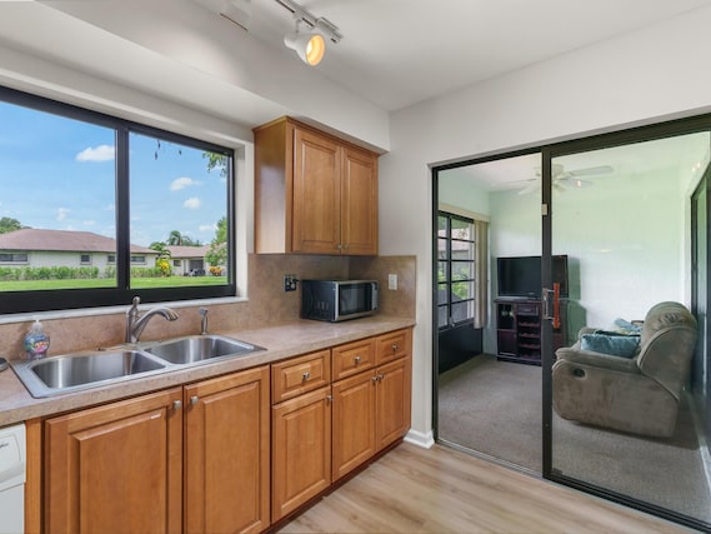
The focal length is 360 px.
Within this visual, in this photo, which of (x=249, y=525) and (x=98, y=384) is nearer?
(x=98, y=384)

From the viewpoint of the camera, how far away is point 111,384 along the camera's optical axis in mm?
1211

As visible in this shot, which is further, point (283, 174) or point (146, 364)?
point (283, 174)

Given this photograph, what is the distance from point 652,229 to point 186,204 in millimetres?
2690

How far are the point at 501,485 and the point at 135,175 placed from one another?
2812 mm

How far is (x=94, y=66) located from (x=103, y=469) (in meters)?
1.70

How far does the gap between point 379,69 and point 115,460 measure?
2.37m

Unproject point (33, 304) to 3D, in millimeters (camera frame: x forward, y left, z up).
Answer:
(1649, 1532, -178)

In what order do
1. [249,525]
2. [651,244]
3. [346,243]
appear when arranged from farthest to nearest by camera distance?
1. [346,243]
2. [651,244]
3. [249,525]

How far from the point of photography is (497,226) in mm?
4137

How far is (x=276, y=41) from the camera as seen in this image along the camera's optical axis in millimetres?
1948

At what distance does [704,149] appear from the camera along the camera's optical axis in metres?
1.89

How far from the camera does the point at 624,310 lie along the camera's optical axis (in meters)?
2.10

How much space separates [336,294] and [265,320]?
53cm

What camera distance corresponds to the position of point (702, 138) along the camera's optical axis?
188cm

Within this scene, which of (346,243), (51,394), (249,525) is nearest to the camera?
(51,394)

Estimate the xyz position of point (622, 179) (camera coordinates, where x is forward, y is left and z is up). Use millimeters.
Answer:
(2088, -1494, 491)

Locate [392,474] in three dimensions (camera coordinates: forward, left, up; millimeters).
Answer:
(2285, -231, -1307)

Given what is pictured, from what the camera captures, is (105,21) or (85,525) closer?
(85,525)

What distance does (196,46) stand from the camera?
1639 millimetres

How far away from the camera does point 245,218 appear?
7.80 ft

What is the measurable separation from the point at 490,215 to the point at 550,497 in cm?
283

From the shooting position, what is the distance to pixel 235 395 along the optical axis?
1.56 m
